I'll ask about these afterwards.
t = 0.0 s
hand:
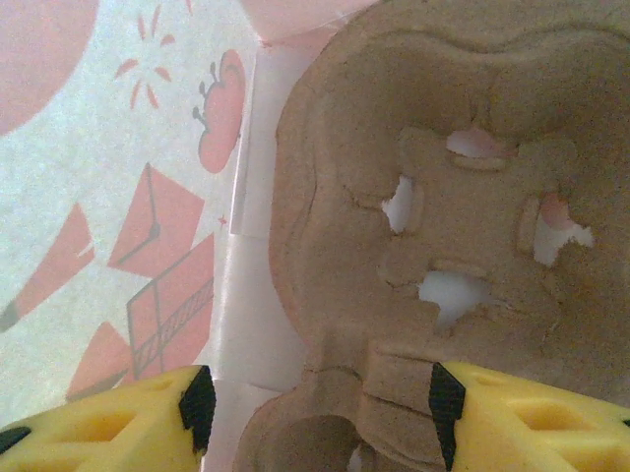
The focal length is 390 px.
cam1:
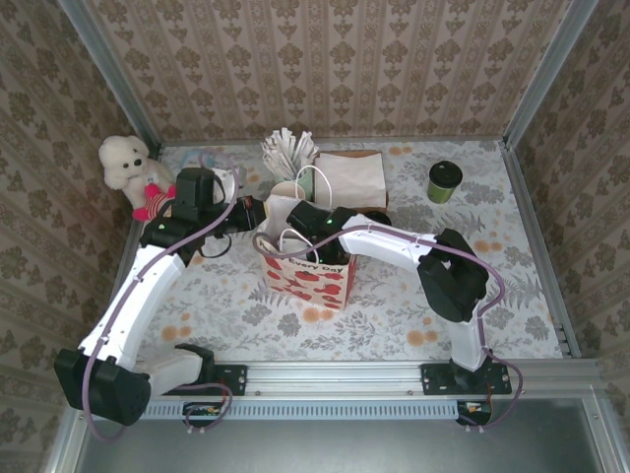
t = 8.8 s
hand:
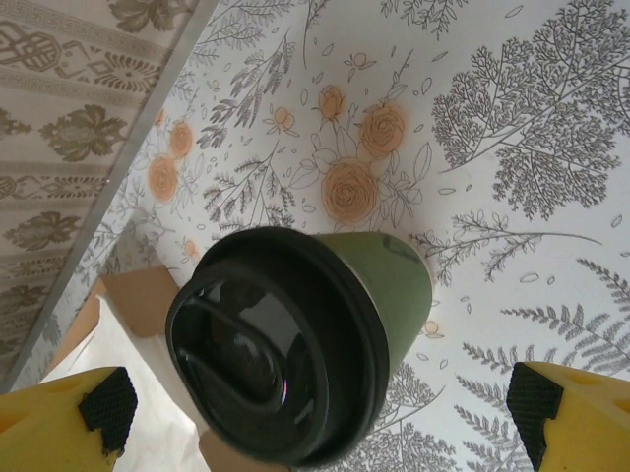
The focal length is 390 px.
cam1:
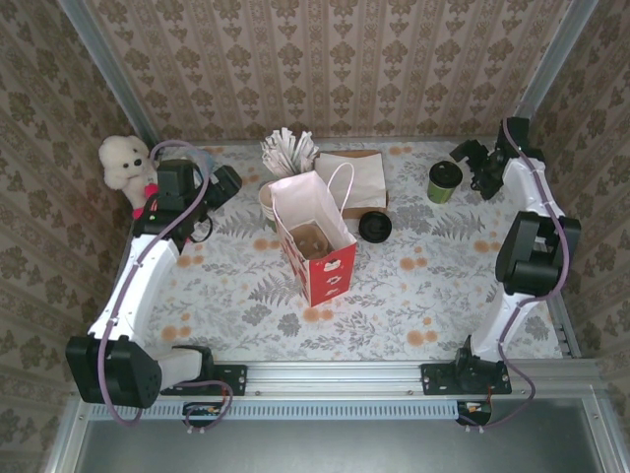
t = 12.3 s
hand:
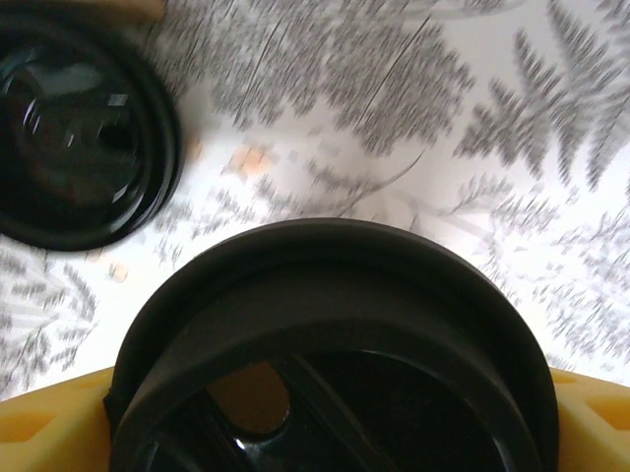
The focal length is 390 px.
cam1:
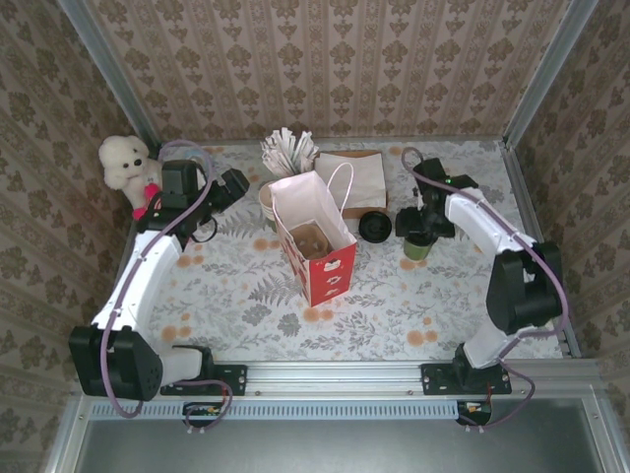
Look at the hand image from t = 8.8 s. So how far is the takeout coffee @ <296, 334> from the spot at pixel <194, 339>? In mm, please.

~49 millimeters

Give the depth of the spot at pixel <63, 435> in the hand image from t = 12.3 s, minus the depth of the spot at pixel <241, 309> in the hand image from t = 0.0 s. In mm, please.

-94 millimeters

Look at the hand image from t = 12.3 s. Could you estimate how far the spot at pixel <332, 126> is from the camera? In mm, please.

~169 millimeters

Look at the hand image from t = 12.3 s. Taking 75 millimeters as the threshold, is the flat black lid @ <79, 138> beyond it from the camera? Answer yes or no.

Yes

